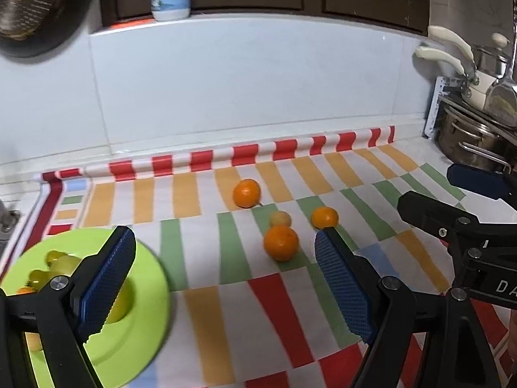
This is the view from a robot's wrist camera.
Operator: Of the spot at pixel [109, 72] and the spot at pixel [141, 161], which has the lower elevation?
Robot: spot at pixel [141, 161]
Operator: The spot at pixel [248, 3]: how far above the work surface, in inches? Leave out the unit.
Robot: 11
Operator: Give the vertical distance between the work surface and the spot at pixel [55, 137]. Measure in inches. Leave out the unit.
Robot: 4
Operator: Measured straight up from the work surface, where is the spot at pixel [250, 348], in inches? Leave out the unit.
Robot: 0
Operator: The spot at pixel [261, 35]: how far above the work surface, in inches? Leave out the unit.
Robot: 9
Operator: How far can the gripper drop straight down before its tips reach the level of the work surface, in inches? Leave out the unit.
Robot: 6
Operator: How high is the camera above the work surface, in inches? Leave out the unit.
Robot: 10
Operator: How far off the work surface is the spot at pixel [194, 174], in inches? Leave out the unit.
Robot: 0
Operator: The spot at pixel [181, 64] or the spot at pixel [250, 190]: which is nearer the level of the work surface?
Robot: spot at pixel [250, 190]
